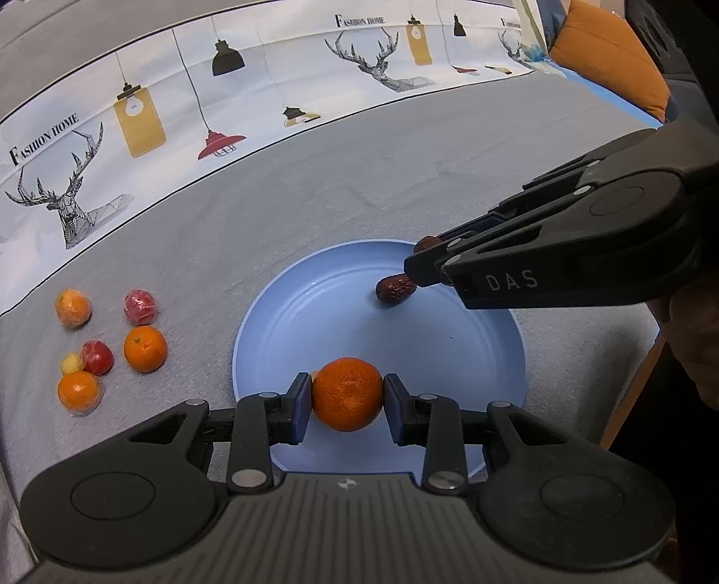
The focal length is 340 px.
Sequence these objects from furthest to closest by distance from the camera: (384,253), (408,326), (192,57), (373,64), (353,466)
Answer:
(373,64) > (192,57) > (384,253) > (408,326) > (353,466)

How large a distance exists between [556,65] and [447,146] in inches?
40.23

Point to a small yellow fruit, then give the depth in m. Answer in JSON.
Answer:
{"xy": [72, 364], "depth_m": 0.213}

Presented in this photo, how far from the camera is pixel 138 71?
0.346m

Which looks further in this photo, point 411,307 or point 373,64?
point 373,64

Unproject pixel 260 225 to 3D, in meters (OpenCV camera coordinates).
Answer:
(-0.093, -0.075, 0.328)

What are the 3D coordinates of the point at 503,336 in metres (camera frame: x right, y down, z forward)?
(0.111, 0.027, 0.225)

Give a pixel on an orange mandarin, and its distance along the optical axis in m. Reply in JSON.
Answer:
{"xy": [347, 407], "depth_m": 0.134}

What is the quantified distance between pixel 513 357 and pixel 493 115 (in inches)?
18.64

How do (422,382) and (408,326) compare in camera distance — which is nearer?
(422,382)

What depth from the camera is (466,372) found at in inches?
8.81

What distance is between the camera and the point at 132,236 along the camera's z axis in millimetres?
336

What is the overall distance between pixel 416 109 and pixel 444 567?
0.584 metres

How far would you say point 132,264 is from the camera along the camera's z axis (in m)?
0.309

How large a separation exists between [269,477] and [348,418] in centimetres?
7.5

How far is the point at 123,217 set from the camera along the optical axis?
36.0cm

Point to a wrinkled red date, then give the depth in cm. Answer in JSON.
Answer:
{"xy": [396, 290], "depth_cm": 25.1}

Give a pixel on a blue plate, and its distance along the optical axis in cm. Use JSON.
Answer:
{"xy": [405, 351], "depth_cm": 23.7}

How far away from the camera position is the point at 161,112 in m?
0.394

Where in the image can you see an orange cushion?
(607, 59)

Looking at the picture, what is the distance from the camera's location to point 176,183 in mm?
393

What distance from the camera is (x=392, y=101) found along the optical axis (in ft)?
1.692

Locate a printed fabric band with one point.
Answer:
(270,81)
